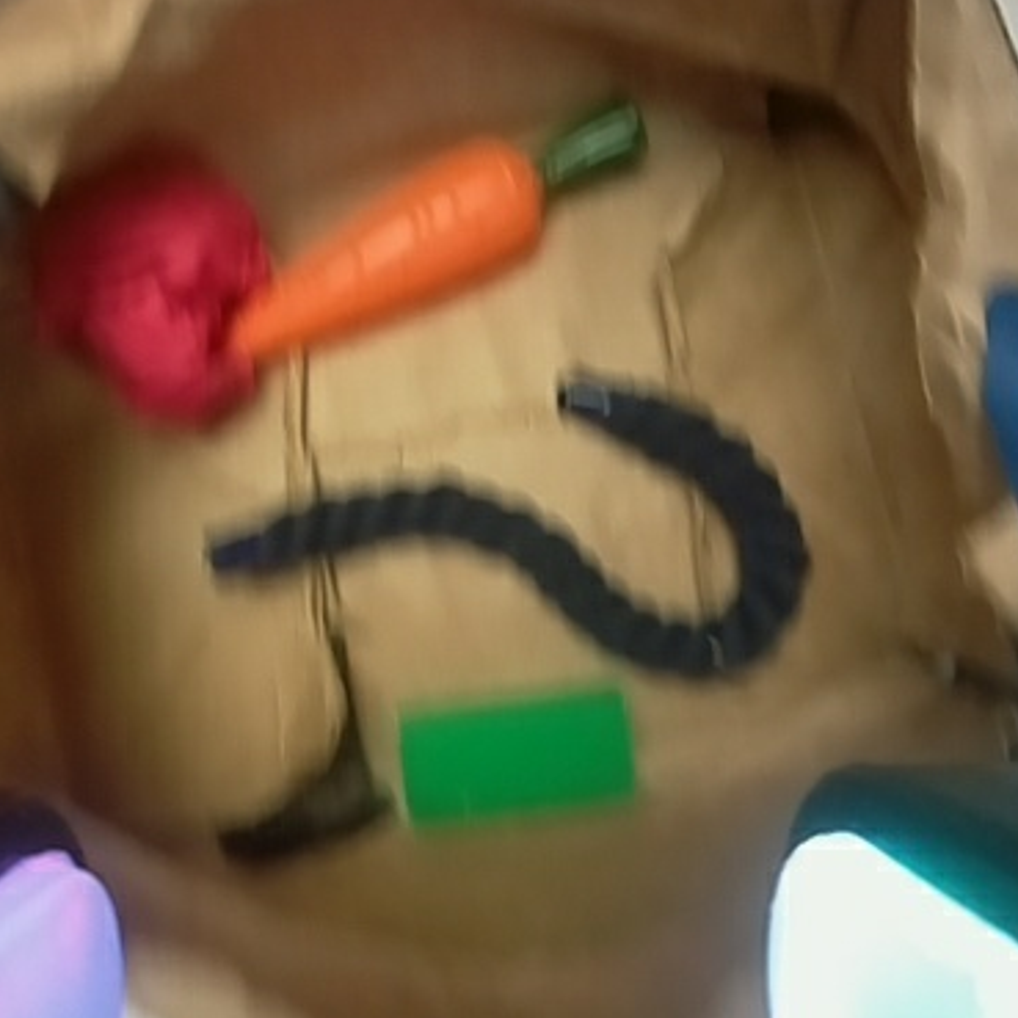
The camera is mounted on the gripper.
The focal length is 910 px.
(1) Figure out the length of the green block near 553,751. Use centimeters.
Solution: 6.2 centimeters
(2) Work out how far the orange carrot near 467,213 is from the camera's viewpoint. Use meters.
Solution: 0.239 meters
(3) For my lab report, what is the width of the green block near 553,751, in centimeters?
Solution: 3.0 centimeters
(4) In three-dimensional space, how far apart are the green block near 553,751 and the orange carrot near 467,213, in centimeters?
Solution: 14.5 centimeters
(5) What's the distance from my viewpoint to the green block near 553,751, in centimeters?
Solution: 24.4 centimeters
